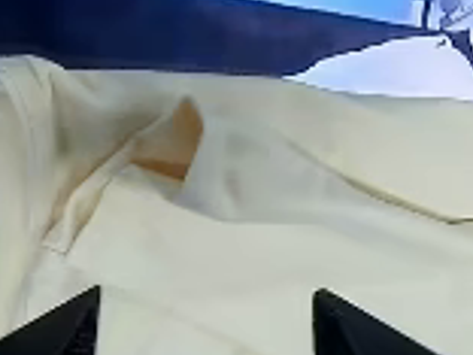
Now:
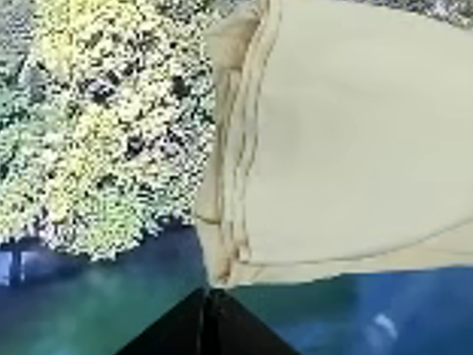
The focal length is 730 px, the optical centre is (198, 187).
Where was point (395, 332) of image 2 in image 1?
out of view
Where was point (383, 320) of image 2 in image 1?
out of view
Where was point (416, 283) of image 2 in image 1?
out of view
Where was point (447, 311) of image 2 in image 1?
out of view
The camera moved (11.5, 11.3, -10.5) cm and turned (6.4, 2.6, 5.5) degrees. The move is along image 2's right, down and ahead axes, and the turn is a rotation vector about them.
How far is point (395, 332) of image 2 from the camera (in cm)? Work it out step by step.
Same point in image 1: out of view, so can't triangulate
Depth by eye ≈ 56.6 cm
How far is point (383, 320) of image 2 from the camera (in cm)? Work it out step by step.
Same point in image 1: out of view, so can't triangulate
Depth by eye ≈ 56.0 cm
